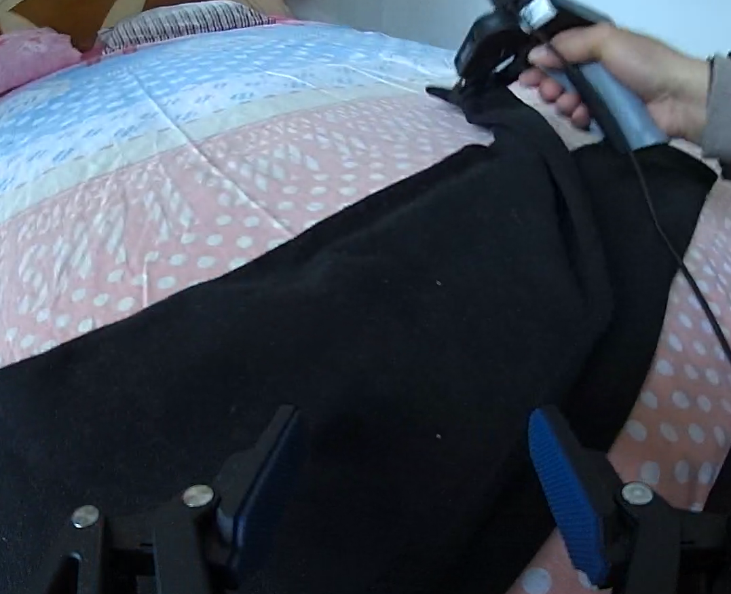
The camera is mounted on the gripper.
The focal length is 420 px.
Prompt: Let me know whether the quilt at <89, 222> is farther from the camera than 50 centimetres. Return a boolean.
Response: false

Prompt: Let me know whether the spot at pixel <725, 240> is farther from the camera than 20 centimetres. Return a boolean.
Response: true

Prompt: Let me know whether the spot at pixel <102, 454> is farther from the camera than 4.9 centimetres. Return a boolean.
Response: true

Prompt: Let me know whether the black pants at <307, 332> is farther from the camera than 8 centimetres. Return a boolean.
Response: true

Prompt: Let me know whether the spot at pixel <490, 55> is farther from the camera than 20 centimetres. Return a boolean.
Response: true

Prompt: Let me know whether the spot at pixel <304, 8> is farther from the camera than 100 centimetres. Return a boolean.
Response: true

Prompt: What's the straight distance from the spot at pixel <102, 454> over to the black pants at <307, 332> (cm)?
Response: 9.0 centimetres

